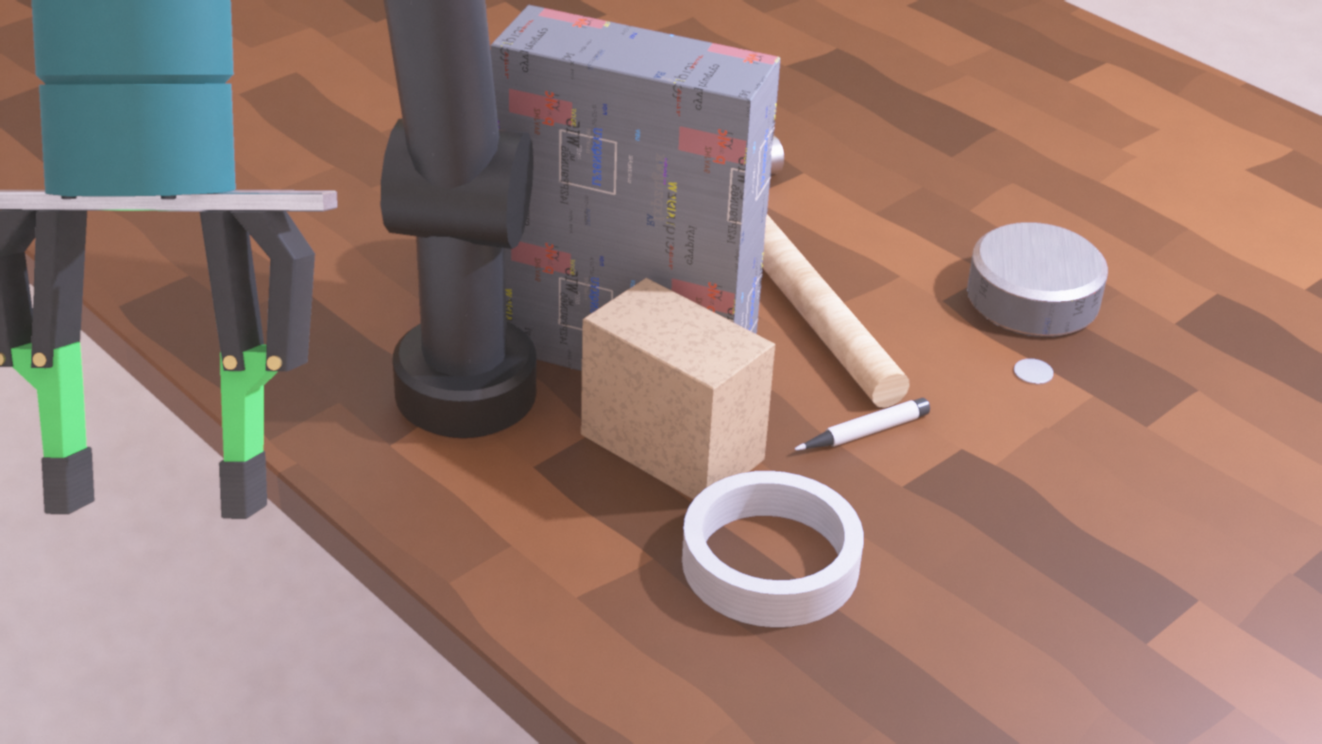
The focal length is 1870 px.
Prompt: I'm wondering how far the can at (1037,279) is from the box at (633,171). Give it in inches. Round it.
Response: 11 inches

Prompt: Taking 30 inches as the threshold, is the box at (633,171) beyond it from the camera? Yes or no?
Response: Yes

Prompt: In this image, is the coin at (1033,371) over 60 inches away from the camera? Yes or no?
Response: No

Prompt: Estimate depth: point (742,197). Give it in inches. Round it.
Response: 40 inches

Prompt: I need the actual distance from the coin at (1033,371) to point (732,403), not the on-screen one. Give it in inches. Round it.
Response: 9 inches

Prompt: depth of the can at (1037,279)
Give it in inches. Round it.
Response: 46 inches

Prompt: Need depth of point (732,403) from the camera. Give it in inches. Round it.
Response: 40 inches

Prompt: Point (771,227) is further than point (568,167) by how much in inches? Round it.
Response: 7 inches

